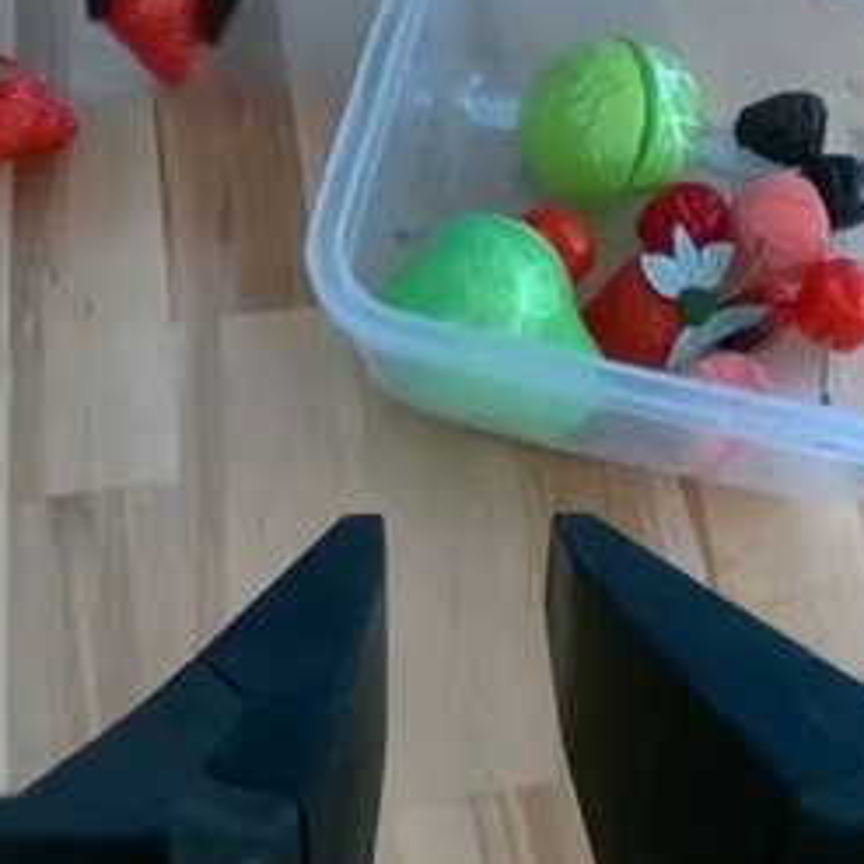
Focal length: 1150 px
Would sliding the toy produce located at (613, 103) leftward in the image start closing the horizontal gap to the strawberry located at (8, 120)?
yes
Is this statement true or false: the strawberry located at (8, 120) is not to the left of the toy produce?
false
